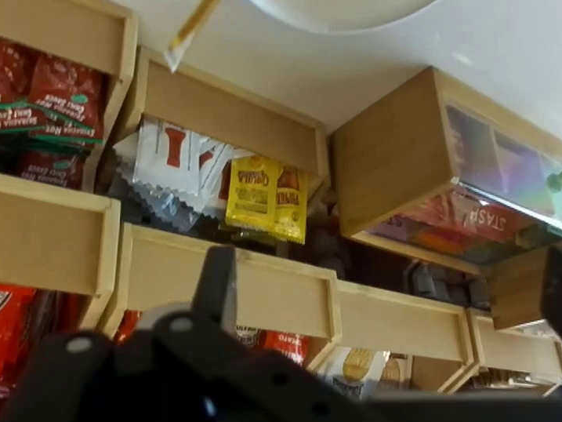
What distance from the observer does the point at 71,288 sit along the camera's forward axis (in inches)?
11.04

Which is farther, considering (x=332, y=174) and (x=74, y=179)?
(x=332, y=174)

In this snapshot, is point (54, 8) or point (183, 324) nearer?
point (183, 324)

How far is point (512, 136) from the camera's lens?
455 millimetres

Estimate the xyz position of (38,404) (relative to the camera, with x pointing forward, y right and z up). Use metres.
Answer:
(0.094, -0.039, -0.031)

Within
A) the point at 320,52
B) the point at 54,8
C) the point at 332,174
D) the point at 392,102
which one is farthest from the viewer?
the point at 332,174

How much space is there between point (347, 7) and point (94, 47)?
0.607ft

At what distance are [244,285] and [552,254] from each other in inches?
9.42

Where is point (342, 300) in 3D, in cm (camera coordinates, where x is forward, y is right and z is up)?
(43.7, 4.7, -6.8)

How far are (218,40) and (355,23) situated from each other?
176mm

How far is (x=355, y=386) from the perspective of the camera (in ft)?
1.628

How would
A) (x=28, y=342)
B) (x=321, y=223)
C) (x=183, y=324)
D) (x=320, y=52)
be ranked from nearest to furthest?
(x=183, y=324) → (x=28, y=342) → (x=320, y=52) → (x=321, y=223)

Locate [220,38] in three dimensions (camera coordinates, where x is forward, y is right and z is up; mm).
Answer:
(377, -40, 115)

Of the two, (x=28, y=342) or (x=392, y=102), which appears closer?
(x=28, y=342)

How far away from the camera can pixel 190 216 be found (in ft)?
1.357

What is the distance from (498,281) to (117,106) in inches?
14.14

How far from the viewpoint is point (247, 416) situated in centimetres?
9.1

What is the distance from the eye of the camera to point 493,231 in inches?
18.78

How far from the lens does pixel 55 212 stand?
288 mm

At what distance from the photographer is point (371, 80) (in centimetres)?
42.1

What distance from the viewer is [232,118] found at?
1.374 feet

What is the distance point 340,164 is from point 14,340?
27.2 cm

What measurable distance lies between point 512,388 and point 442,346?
164mm
